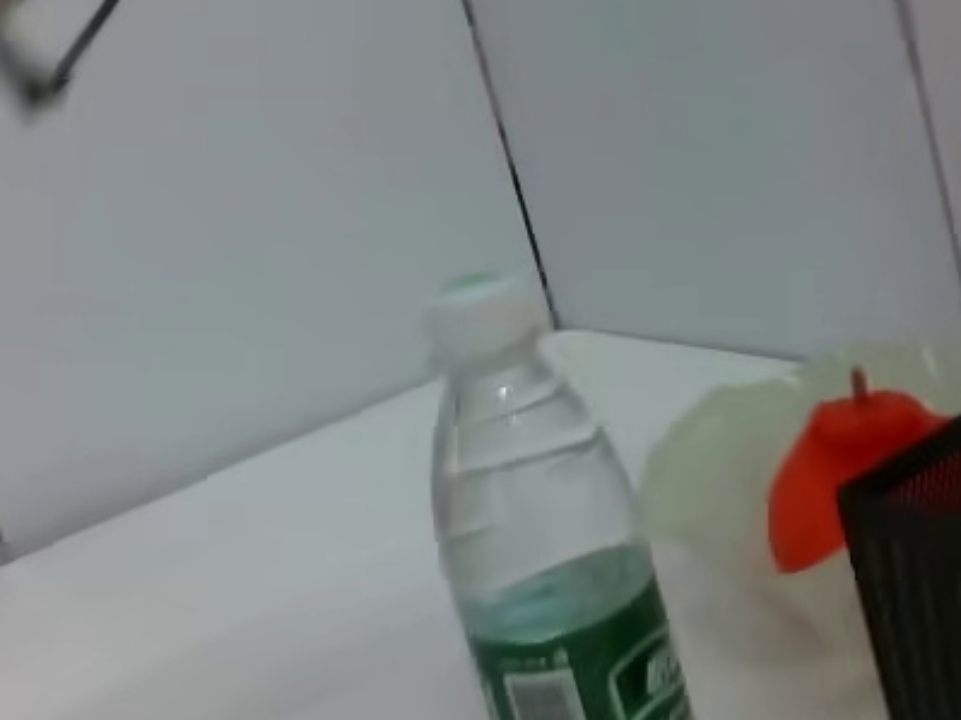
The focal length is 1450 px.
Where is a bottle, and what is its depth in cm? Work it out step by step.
Location: (545, 552)
Opposite edges: (450, 583), (640, 529)
Apparent size = sqrt((640 - 450)^2 + (583 - 529)^2) = 198 px
Actual size: about 5.7 cm
Depth = focal length * actual size / apparent size = 1450 * 5.7 / 198 = 41.7 cm
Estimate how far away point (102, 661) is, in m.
0.696
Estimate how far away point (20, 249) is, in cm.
88.8
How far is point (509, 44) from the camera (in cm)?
99.7
